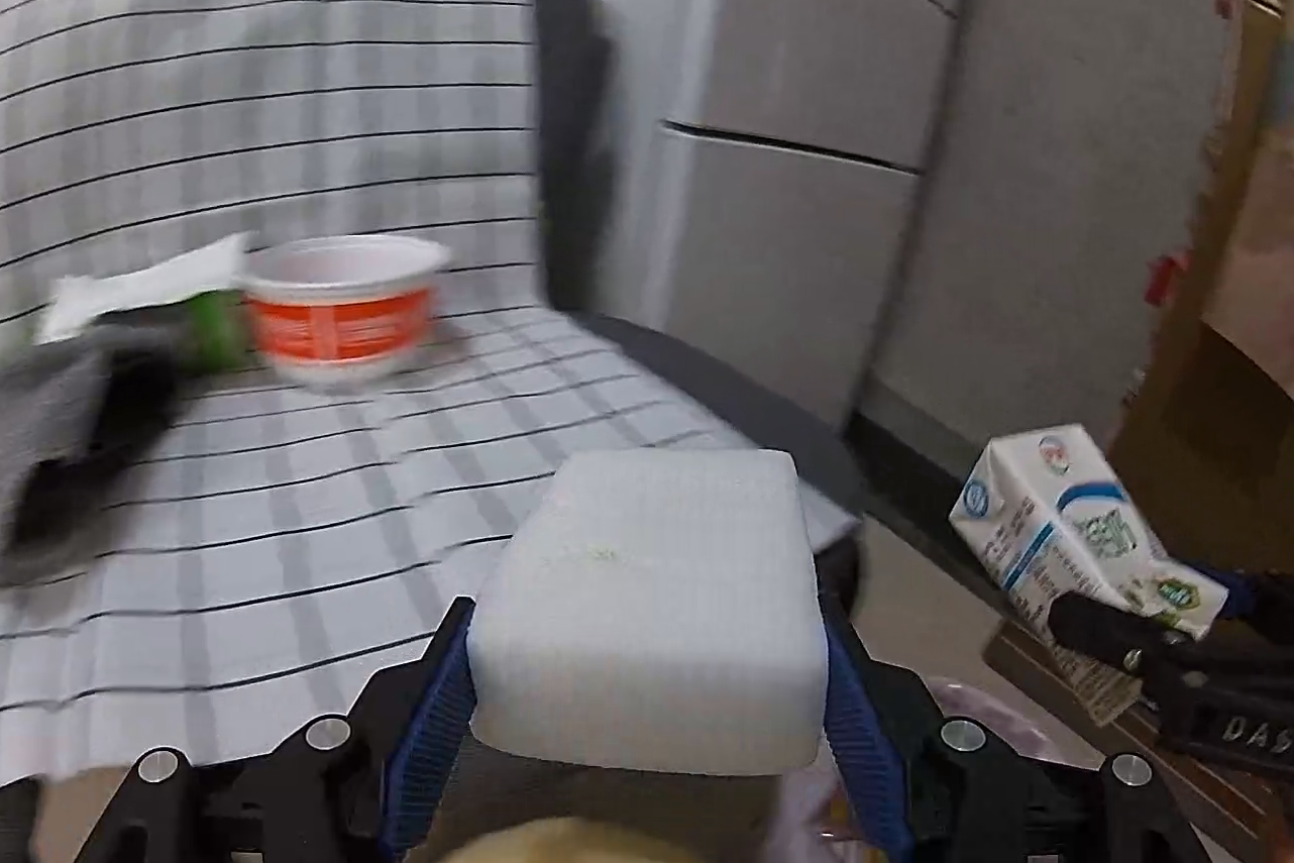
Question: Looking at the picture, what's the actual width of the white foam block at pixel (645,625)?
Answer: approximately 6.5 centimeters

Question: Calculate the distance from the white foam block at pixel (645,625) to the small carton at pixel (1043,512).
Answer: approximately 15.2 centimeters

